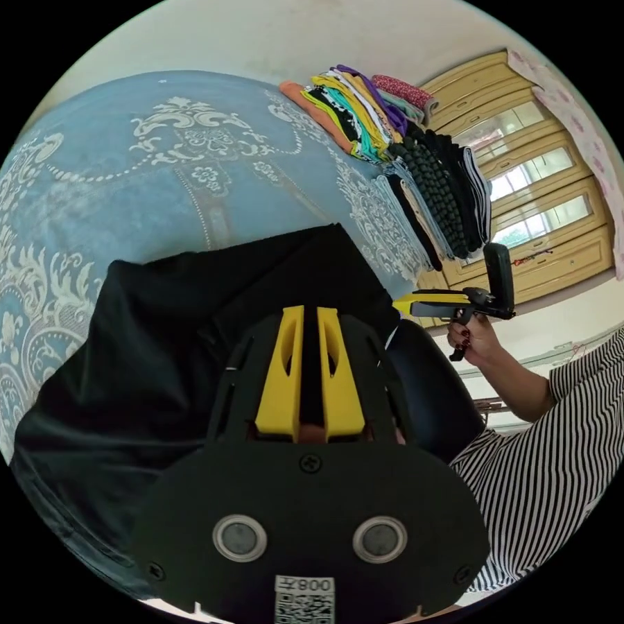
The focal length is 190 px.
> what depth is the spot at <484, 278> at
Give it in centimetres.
118.8
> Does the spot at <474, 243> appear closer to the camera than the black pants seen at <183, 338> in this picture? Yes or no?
no
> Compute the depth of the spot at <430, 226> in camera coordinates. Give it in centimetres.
52.6
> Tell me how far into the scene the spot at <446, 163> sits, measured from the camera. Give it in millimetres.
400
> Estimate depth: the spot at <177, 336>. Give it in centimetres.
14.1
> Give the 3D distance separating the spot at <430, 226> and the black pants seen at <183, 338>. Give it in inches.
27.2
